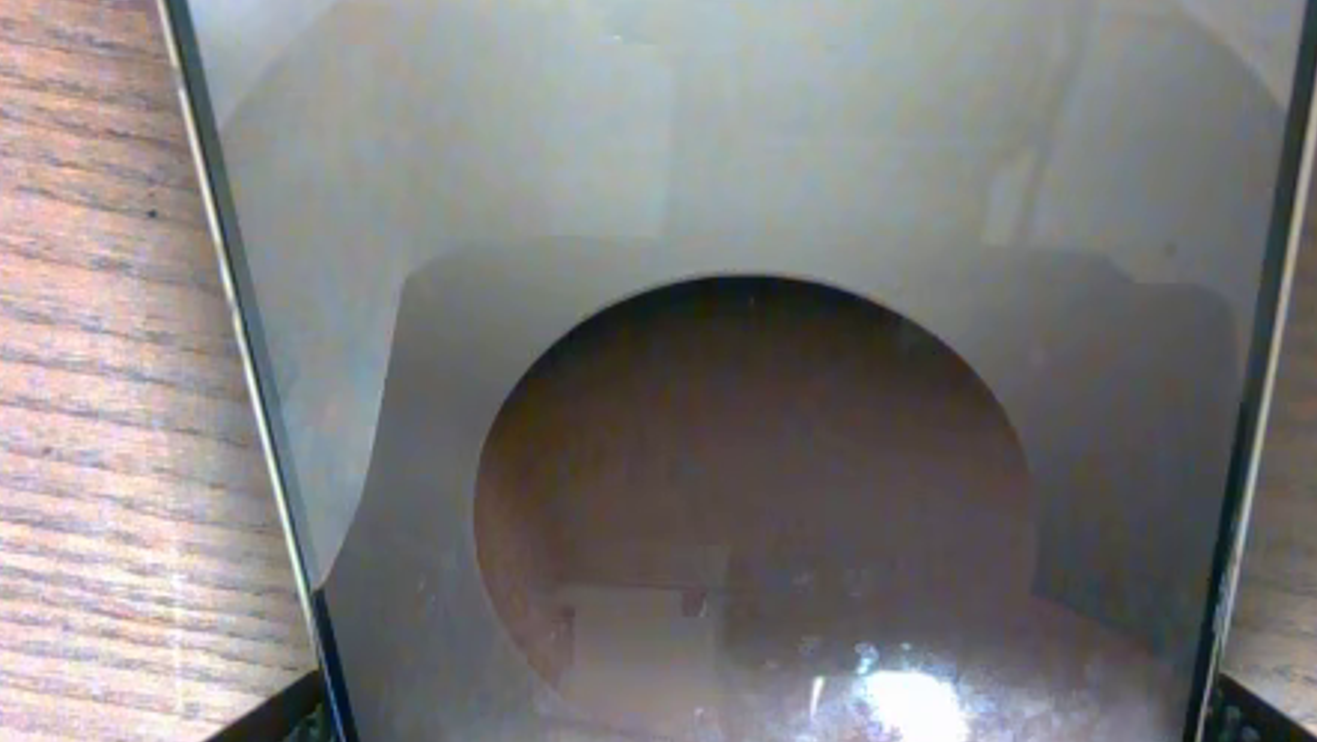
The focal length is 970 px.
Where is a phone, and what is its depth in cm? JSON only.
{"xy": [755, 168], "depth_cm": 7.1}
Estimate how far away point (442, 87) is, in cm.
6.9
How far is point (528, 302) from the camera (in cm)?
7.5
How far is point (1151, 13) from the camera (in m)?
0.07
